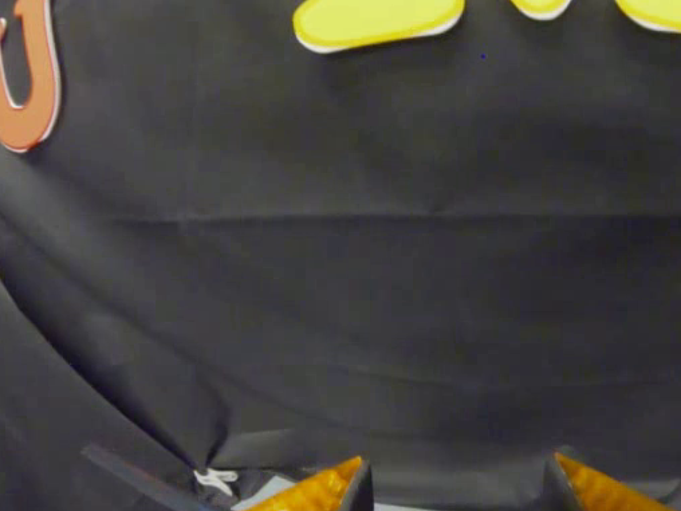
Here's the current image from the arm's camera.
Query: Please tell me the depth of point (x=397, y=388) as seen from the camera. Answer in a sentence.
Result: Point (x=397, y=388) sits 597 millimetres from the camera.
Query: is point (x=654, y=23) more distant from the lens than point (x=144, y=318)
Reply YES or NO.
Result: NO
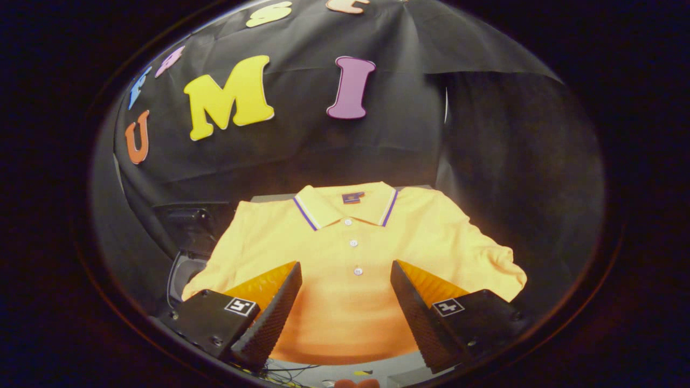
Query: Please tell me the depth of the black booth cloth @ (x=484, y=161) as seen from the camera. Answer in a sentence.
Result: The black booth cloth @ (x=484, y=161) sits 403 millimetres from the camera.
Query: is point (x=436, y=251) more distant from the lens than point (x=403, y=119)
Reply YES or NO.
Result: NO
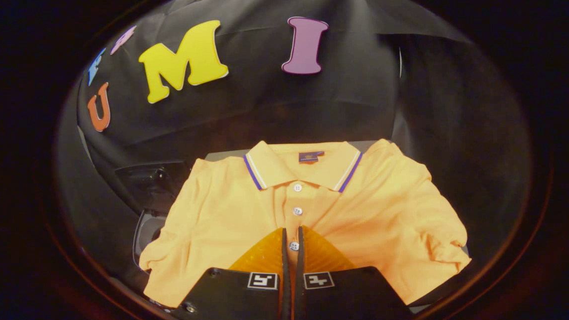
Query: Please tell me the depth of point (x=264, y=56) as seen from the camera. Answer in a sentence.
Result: Point (x=264, y=56) sits 422 millimetres from the camera.
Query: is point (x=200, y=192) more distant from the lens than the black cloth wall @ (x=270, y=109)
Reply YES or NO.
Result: NO
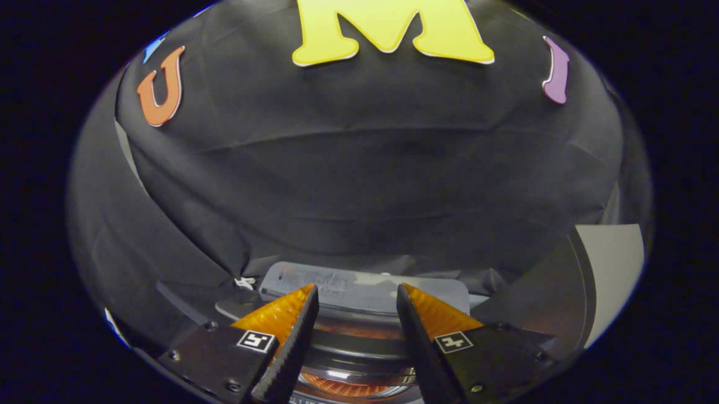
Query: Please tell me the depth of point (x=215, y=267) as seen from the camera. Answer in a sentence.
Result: Point (x=215, y=267) sits 759 millimetres from the camera.
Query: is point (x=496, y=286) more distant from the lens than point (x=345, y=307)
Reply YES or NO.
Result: YES
